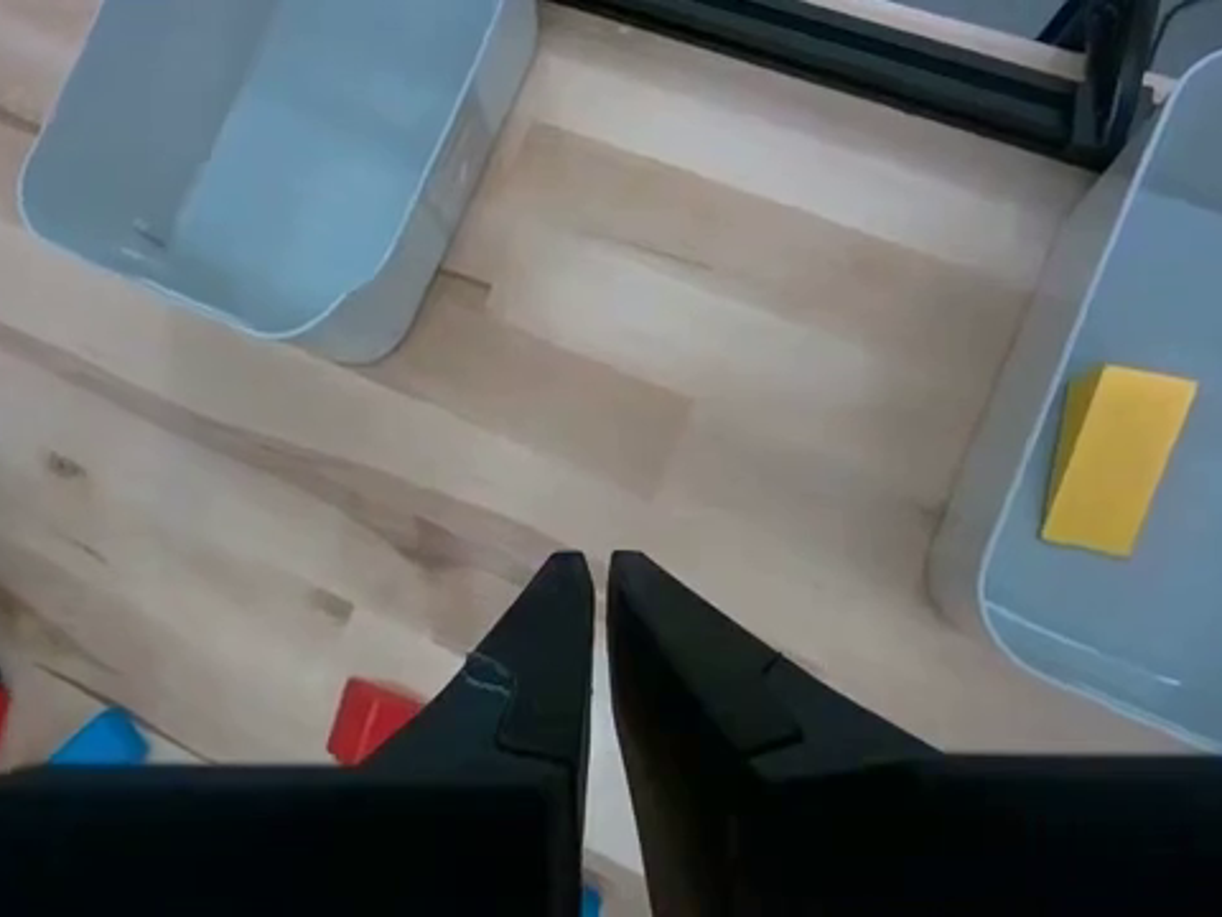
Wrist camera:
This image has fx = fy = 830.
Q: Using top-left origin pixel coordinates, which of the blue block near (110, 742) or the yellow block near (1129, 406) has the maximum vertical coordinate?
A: The blue block
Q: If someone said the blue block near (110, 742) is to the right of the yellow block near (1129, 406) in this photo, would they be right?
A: No
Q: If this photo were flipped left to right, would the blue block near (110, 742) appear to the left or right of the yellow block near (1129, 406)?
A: Right
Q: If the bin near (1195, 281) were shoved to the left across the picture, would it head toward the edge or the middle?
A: The middle
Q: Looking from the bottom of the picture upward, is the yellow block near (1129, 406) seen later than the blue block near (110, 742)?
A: Yes
